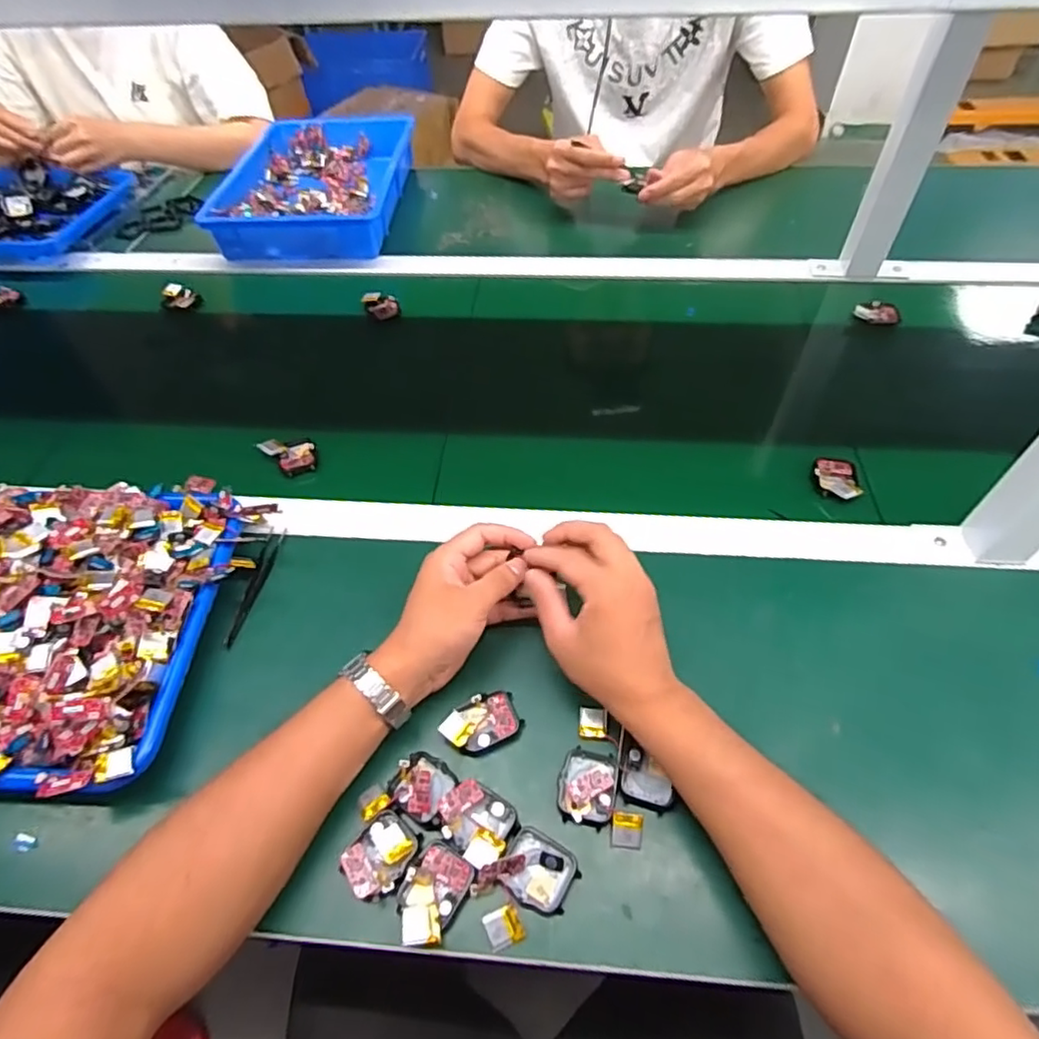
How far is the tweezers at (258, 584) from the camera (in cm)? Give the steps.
Opposite edges: (277, 534), (226, 648)
Actual span parallel to the image plane ≈ 10.7 cm
Span in pixels = √((277 − 226)² + (648 − 534)²) = 125 px
Focal length ≈ 610 px
Depth = focal length × actual span ÷ span in pixels = 610 × 10.7 ÷ 125 = 52.2 cm
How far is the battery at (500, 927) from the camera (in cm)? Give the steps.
Opposite edges: (496, 909), (510, 946)
Actual span parallel to the image plane ≈ 2.4 cm
Span in pixels = √((510 − 496)² + (946 − 909)²) = 40 px
Depth = focal length × actual span ÷ span in pixels = 610 × 2.4 ÷ 40 = 36.6 cm
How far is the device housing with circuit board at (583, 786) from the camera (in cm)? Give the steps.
Opposite edges: (578, 747), (578, 824)
Actual span parallel to the image plane ≈ 5.2 cm
Span in pixels = 824 − 747 = 77 px
Depth = focal length × actual span ÷ span in pixels = 610 × 5.2 ÷ 77 = 41.2 cm
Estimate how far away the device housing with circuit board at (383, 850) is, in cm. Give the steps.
Opposite edges: (411, 828), (352, 892)
Actual span parallel to the image plane ≈ 5.6 cm
Span in pixels = √((411 − 352)² + (892 − 828)²) = 87 px
Depth = focal length × actual span ÷ span in pixels = 610 × 5.6 ÷ 87 = 39.3 cm
